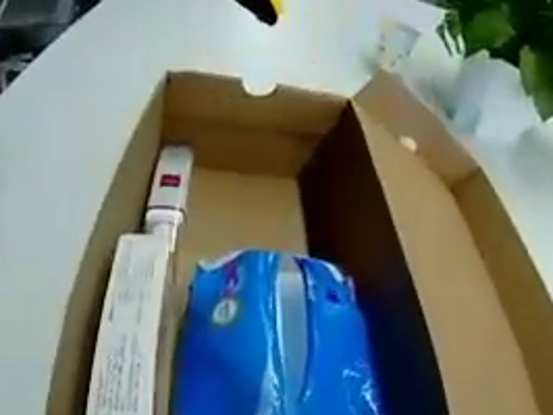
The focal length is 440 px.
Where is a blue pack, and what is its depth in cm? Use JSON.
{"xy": [273, 366], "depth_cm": 19.1}
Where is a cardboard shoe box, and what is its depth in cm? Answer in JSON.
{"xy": [360, 183], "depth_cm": 29.2}
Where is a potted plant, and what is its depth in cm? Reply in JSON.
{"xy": [531, 13], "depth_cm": 45.8}
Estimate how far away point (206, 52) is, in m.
0.558
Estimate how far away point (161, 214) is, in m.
0.277
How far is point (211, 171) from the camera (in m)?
0.365
